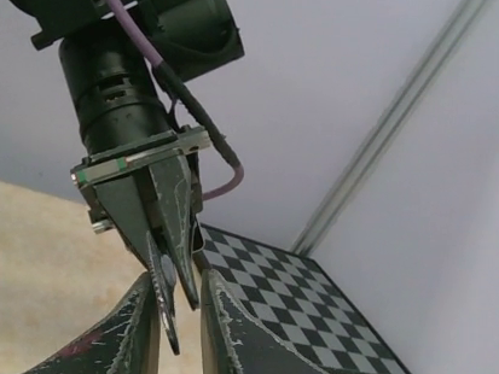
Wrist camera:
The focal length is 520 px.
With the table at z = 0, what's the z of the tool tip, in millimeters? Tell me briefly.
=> The drop is 273 mm.
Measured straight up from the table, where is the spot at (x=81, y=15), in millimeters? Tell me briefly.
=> It's 295 mm up.
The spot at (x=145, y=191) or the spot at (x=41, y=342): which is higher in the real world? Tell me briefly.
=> It's the spot at (x=145, y=191).
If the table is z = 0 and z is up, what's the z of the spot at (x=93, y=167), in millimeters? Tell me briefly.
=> It's 235 mm up.
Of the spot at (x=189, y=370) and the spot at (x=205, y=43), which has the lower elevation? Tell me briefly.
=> The spot at (x=189, y=370) is lower.
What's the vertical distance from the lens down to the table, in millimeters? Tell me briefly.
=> It's 347 mm up.
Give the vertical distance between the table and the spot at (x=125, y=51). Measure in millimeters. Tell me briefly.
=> Its height is 285 mm.
